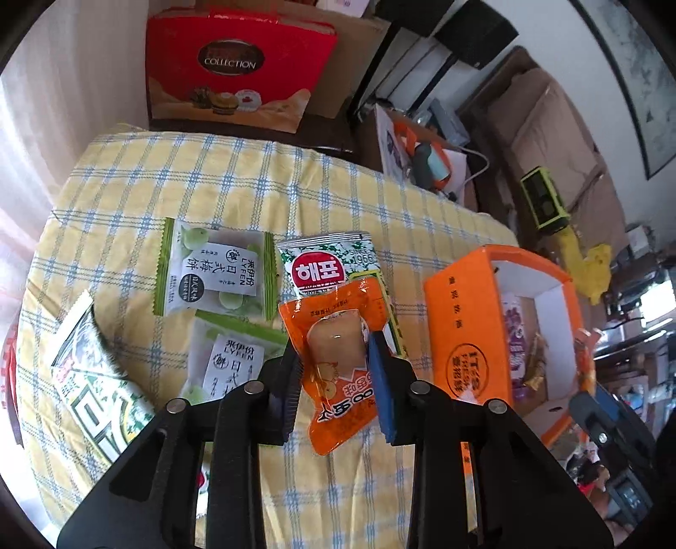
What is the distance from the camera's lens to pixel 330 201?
0.728 ft

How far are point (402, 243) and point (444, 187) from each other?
500 millimetres

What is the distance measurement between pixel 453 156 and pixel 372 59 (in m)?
0.393

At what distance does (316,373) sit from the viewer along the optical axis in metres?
0.105

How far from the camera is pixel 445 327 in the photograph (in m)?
0.196

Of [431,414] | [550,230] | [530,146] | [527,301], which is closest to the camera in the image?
[431,414]

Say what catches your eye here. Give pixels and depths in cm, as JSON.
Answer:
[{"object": "small orange pouch", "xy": [334, 362], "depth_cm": 10.7}, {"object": "seaweed pack", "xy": [327, 266], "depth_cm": 18.4}, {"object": "orange box", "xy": [460, 320], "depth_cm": 18.1}]

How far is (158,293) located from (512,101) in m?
1.075

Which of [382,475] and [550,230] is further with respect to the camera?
[550,230]

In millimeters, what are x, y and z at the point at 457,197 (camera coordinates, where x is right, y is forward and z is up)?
(345, 664, 212)

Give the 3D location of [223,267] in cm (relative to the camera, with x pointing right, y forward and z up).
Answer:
(-7.1, 15.4, 0.3)

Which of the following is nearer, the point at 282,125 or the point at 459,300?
the point at 459,300

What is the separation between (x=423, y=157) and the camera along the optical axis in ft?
1.880

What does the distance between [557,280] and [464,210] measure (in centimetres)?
17.0

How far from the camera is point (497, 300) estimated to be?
152mm

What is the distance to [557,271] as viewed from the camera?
244 millimetres

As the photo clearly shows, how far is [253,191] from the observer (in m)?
0.195

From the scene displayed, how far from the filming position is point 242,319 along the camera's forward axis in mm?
158
